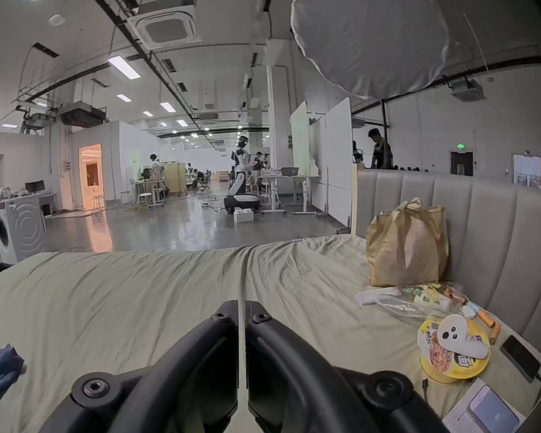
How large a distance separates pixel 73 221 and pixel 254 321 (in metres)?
6.106

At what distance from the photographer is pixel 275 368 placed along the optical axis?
0.065 meters

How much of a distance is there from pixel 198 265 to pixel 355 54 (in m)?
1.275

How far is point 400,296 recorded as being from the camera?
0.503 meters

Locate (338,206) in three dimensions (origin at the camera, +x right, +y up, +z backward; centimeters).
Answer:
(104.9, 15.3, -307.9)

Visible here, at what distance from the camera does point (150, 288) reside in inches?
22.57

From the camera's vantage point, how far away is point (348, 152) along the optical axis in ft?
8.456

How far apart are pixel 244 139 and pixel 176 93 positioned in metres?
4.259

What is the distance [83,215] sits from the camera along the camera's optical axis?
13.794ft

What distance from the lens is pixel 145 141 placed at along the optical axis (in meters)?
6.238

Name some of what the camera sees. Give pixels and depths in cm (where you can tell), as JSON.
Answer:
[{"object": "phone", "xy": [519, 358]}, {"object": "yellow noodle cup", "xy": [454, 356]}, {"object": "padded headboard", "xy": [498, 236]}, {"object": "brown bag", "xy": [405, 248], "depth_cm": 53.9}]

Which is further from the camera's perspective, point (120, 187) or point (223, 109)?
point (223, 109)

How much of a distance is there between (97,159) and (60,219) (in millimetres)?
2460

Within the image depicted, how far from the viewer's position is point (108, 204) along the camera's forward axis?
17.386ft

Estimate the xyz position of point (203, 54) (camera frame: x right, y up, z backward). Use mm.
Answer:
(-1890, 4996, -4846)

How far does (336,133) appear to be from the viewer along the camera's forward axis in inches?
113.35

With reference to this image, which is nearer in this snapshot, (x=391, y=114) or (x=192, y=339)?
(x=192, y=339)

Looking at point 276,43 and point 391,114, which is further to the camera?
point 391,114
